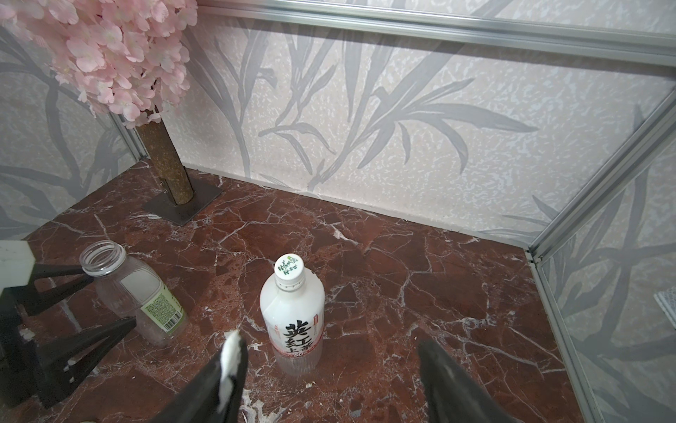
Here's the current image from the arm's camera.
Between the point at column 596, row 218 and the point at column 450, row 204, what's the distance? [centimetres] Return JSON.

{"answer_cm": 26.5}

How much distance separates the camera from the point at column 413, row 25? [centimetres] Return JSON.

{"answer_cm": 38.5}

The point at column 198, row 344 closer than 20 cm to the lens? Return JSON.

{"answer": false}

